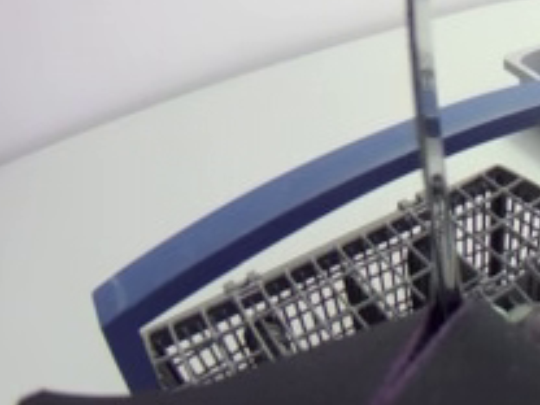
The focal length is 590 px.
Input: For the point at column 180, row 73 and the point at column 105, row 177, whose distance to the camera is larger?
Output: The farther one is the point at column 180, row 73.
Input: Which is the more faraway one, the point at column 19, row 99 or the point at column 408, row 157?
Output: Probably the point at column 19, row 99.
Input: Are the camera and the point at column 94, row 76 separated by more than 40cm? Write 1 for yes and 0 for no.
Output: 1
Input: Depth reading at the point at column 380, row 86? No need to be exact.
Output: It's roughly 65cm from the lens.
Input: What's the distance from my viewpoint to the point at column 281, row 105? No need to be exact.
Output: 66cm.
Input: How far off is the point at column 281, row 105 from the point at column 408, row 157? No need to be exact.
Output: Close to 50cm.
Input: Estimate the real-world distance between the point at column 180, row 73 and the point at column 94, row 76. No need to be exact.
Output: Around 11cm, point to point.
